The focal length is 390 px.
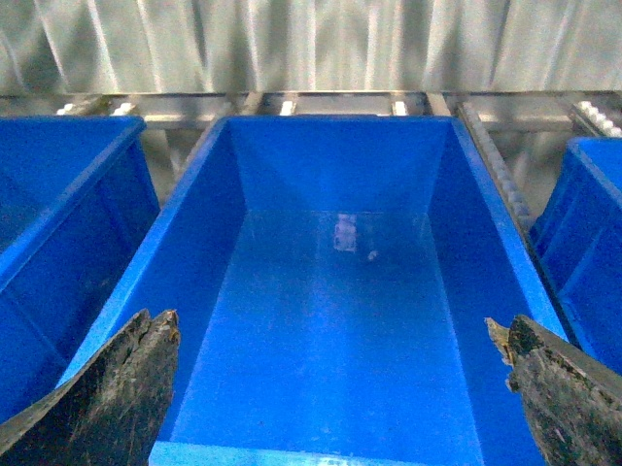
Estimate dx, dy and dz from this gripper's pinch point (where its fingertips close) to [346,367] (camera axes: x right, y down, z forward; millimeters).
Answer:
(34, 133, 361)

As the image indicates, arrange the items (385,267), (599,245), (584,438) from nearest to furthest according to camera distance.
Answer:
(584,438) → (599,245) → (385,267)

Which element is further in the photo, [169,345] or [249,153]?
[249,153]

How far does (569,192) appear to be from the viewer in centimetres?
47.7

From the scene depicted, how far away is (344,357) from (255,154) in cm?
36.5

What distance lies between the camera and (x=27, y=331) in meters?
0.38

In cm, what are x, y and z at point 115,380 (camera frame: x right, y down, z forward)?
(-3.9, 2.8, 7.6)

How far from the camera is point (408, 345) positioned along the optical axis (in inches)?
18.98

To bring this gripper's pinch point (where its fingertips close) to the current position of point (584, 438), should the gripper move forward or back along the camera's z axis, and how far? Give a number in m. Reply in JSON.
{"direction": "back", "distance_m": 0.025}

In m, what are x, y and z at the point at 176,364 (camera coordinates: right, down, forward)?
(-0.036, 0.034, 0.102)

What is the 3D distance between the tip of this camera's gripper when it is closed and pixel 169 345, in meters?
0.04

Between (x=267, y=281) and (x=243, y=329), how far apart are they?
9.3 cm

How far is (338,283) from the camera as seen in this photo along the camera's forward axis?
56.9cm

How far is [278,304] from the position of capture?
542mm

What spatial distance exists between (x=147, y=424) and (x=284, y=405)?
372mm

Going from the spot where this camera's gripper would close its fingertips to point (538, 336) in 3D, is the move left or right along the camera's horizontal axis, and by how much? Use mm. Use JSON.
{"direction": "right", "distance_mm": 43}

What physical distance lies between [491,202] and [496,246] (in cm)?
6.7

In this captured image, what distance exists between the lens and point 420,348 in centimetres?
47.9

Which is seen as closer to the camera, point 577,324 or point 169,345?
point 169,345

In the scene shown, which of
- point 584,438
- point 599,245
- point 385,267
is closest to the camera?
point 584,438

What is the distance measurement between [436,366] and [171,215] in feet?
1.16

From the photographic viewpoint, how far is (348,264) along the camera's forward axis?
1.975ft

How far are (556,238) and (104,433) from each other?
0.55 m

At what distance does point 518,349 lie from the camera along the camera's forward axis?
0.10m

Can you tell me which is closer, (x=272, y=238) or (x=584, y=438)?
(x=584, y=438)

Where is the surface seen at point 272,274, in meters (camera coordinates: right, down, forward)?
(-0.059, 0.056, 0.589)

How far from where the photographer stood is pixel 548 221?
50.3 cm
